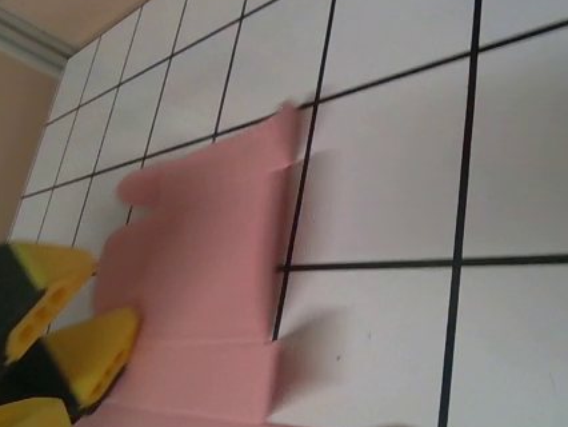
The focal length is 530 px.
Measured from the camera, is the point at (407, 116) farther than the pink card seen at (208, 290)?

No.

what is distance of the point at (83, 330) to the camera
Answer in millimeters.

357 millimeters.

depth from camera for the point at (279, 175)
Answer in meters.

0.311 meters.

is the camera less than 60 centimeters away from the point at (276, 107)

Yes.

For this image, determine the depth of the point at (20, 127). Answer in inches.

29.5 inches.

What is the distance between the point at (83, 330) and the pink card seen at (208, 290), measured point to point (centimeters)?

10.3 centimeters.

